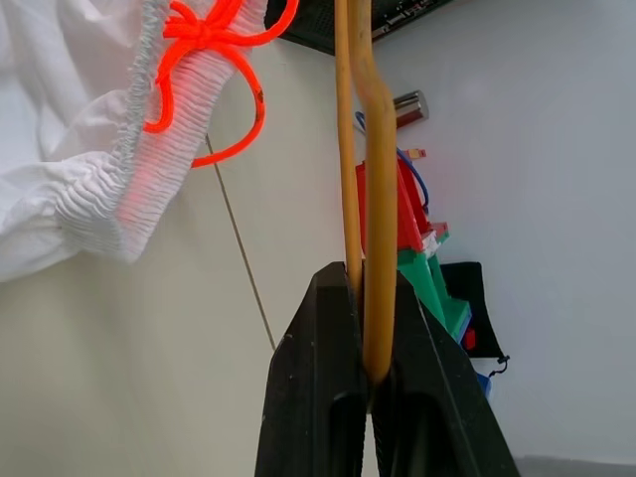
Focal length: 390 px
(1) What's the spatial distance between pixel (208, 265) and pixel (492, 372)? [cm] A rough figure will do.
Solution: 54cm
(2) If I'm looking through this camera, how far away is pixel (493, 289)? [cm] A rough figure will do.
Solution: 62cm
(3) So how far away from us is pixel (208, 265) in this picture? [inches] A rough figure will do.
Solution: 11in
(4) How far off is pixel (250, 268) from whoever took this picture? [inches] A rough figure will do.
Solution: 12in
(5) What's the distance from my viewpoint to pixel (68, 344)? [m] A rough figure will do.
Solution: 0.19m
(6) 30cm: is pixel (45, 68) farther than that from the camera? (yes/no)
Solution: no
